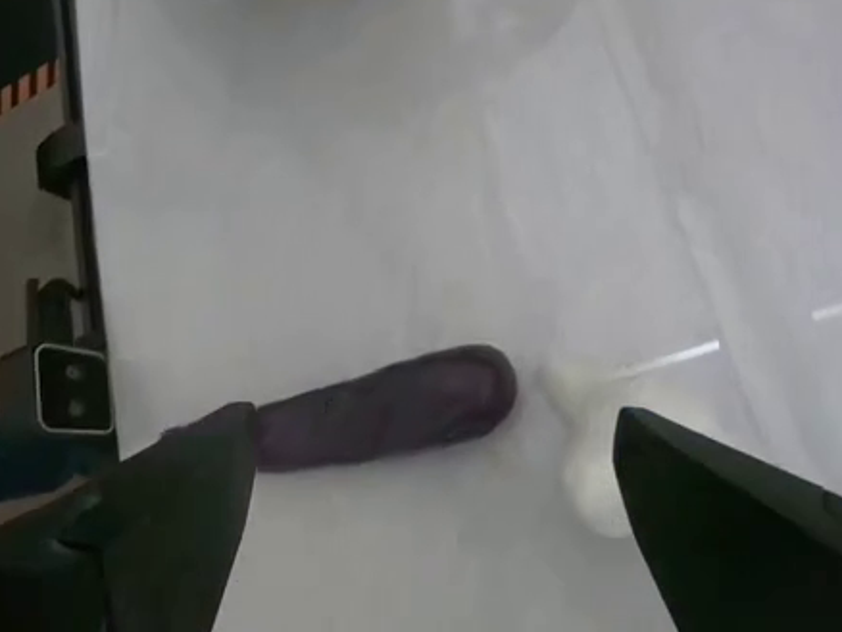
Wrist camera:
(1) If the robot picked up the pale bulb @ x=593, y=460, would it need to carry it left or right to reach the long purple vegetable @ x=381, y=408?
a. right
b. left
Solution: b. left
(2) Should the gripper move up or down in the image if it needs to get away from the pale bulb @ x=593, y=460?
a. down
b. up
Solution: b. up
